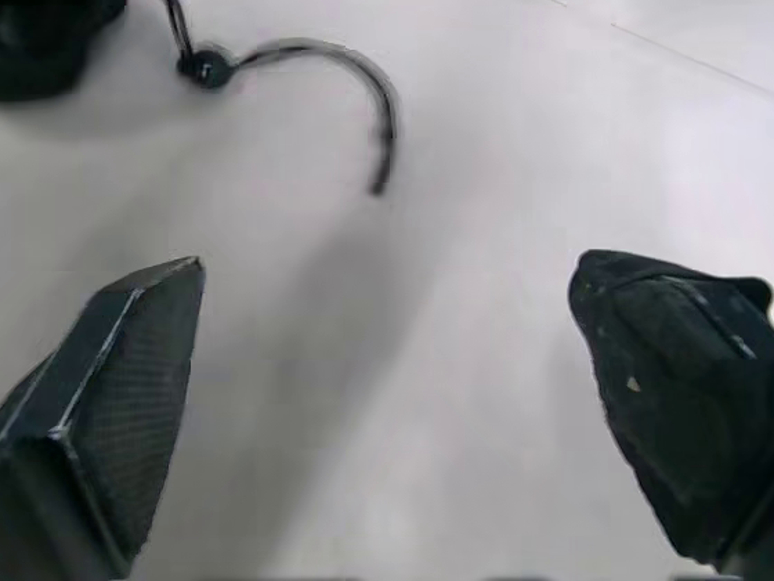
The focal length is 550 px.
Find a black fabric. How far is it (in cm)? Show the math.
Pixel: (687, 352)
Edges: (659, 262), (742, 523)
Apparent size = √((742 - 659)² + (523 - 262)²) = 274 px
Actual size ≈ 3.6 cm
Depth = focal length × actual size / apparent size = 550 × 3.6 / 274 = 7.2 cm
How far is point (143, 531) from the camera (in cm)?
7.0
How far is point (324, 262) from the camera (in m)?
0.167
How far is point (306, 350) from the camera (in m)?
0.149
